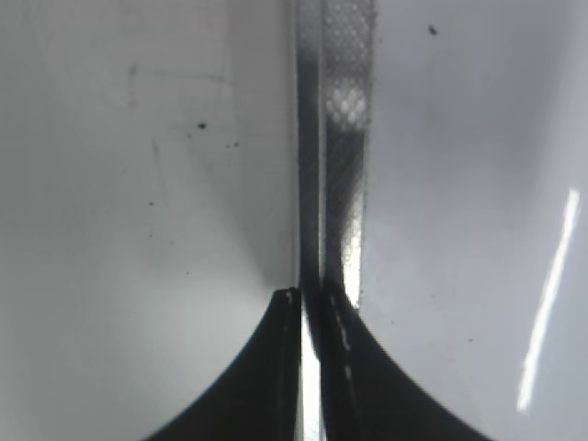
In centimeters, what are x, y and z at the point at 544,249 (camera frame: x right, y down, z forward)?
(6.6, 1.2, 12.0)

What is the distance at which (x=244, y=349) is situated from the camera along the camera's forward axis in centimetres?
8.8

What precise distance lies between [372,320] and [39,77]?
0.327 feet

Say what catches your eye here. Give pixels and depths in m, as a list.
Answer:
- metal frame strip (336,138): 0.103 m

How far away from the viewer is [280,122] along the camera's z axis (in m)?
0.102

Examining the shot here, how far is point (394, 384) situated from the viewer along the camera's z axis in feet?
0.249

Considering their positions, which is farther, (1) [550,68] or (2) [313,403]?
(2) [313,403]

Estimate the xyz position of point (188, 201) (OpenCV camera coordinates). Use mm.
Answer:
(-26, -1, 112)

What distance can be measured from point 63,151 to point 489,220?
0.104m

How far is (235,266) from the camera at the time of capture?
0.120m

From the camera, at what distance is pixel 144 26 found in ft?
0.306

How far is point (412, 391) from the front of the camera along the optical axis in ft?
0.243

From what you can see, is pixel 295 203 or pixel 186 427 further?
pixel 295 203

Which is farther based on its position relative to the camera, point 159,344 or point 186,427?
point 159,344

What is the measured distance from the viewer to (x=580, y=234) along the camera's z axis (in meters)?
0.119

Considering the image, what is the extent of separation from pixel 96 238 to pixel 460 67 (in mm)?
95

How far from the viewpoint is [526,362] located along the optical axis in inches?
5.33

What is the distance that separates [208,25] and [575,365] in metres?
0.140
